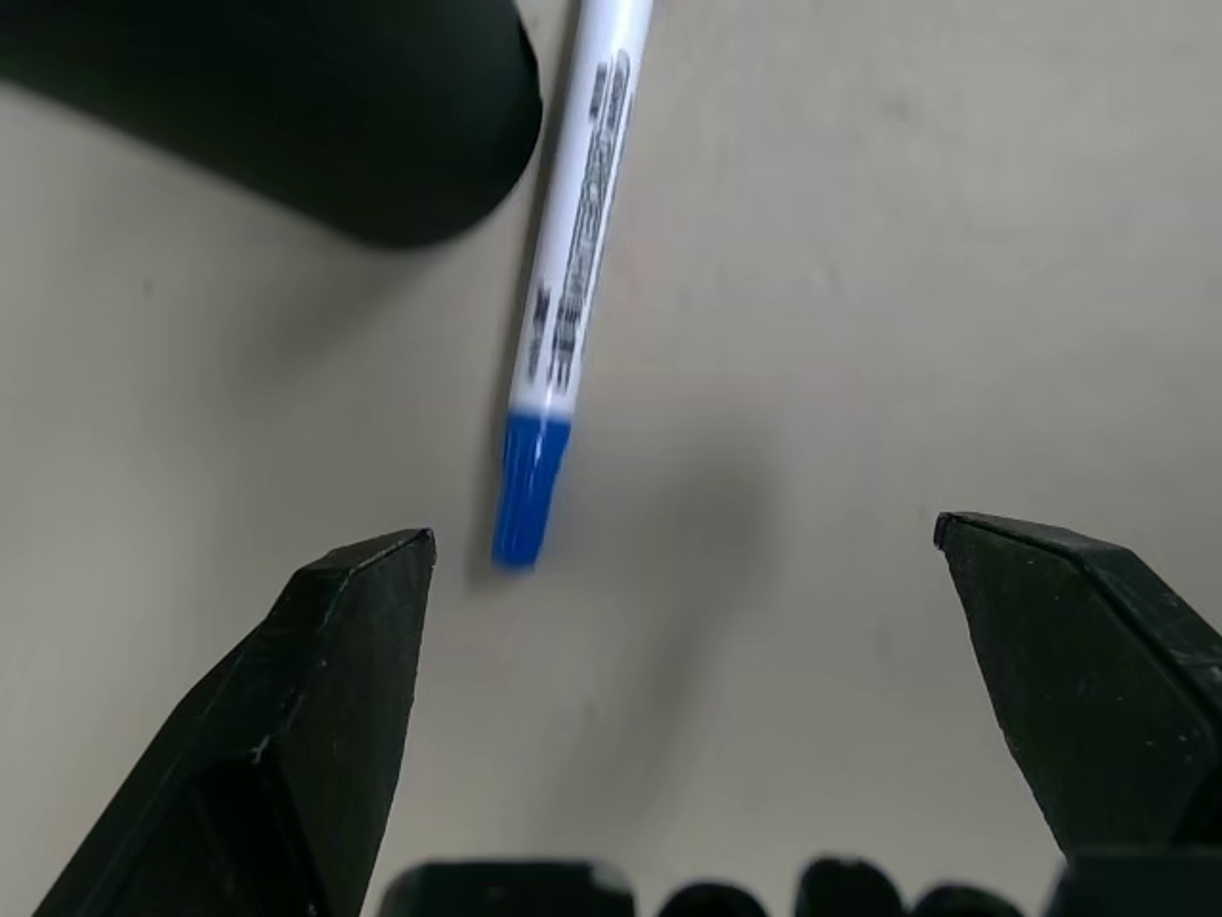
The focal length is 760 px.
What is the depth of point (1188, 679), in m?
0.06
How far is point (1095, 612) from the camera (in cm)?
7.2
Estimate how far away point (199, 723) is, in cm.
6.1
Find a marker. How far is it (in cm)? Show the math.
Position in the image: (613, 27)
Edges: (532, 274), (592, 286)
Span in the image = √((592 − 532)² + (286 − 274)²) = 61 px
Actual span ≈ 1.2 cm
Depth = focal length × actual span ÷ span in the image = 760 × 1.2 ÷ 61 = 15.0 cm
